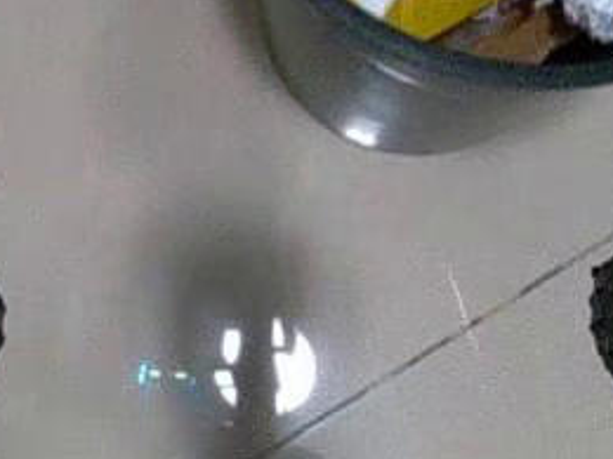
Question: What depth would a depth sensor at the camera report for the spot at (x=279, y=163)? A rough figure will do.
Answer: 62 centimetres

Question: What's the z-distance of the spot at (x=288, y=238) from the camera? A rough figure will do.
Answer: 62 centimetres

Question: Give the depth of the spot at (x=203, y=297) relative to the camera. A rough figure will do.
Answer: 61 centimetres

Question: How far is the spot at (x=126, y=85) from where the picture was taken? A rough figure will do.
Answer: 62 centimetres

